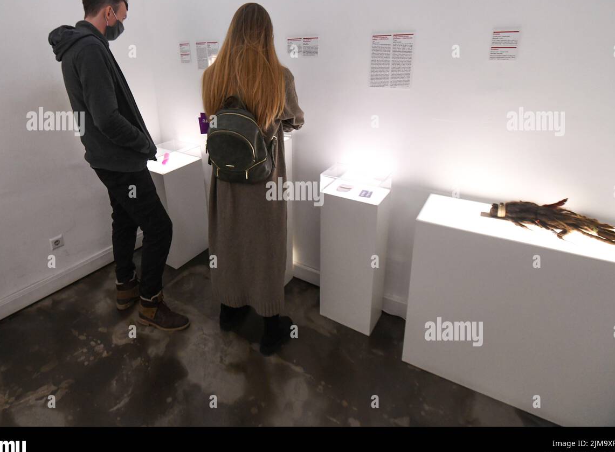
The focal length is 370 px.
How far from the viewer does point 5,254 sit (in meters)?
2.33

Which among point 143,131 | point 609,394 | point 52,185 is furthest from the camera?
point 52,185

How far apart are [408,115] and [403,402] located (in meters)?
1.50

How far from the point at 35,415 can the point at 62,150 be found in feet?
5.47

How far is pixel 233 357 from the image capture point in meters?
2.12

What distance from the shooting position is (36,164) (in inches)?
93.6

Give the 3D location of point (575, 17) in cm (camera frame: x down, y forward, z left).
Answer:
(-86, 153, -111)

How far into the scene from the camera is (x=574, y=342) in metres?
1.64

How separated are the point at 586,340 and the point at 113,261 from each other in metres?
3.17

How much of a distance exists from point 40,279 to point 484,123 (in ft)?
9.87

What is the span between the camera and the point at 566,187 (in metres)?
1.79

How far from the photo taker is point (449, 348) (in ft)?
6.41

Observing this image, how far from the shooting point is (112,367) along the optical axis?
6.71ft

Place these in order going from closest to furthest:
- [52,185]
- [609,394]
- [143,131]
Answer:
[609,394]
[143,131]
[52,185]

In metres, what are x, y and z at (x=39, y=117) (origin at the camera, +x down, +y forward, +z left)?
(-0.70, 2.30, 1.74)

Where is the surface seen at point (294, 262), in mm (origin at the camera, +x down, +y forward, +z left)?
(281, 2832, 107)

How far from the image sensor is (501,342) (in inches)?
71.2

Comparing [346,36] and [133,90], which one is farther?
[133,90]

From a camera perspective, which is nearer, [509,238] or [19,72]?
[509,238]

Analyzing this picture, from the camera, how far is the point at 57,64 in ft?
7.55

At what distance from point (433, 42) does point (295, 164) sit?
3.71 ft

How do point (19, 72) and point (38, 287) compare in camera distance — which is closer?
point (19, 72)

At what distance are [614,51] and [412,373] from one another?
174 centimetres
